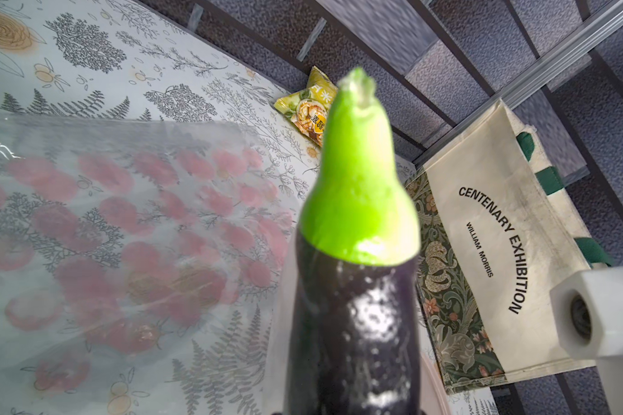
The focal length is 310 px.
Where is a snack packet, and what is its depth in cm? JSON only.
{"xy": [306, 105], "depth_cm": 44.4}
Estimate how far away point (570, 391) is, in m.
0.512
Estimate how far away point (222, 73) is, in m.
0.405
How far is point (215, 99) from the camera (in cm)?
37.8
